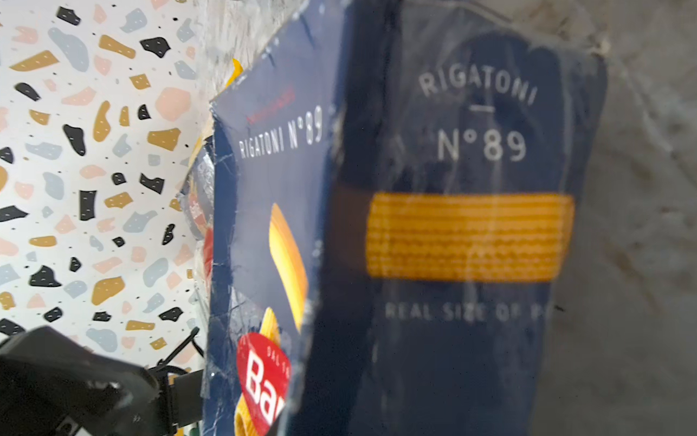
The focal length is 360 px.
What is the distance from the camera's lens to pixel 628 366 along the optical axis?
3.47 inches

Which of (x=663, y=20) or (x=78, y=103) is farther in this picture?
(x=78, y=103)

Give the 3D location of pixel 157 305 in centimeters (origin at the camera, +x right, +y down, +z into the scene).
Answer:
(-38.8, 16.8, 81.7)

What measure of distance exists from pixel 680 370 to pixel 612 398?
20 mm

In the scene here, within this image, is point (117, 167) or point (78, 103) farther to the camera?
point (117, 167)

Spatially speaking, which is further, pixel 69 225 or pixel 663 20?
pixel 69 225

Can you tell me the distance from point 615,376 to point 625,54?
7.9cm

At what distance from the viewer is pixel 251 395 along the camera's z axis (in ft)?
0.452

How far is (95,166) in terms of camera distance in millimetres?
698

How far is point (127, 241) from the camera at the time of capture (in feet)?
2.482

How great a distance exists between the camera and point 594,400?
0.318 feet

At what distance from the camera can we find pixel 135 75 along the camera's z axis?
68.3cm

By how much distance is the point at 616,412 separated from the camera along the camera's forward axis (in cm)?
9.2

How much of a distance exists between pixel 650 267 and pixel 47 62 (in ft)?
2.653

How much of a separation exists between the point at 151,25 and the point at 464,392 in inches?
30.99

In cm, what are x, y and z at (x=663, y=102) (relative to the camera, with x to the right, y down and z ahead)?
(7.4, -2.6, 7.7)

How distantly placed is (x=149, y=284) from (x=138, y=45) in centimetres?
42.4

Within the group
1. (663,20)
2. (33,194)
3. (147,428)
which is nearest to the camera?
(663,20)

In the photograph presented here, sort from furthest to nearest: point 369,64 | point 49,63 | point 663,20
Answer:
1. point 49,63
2. point 663,20
3. point 369,64

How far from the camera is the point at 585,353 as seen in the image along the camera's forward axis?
9.8 cm

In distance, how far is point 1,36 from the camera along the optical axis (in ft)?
1.977

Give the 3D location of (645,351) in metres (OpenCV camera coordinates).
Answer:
(0.075, 0.032, 0.085)

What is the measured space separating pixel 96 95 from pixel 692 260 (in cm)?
80.3
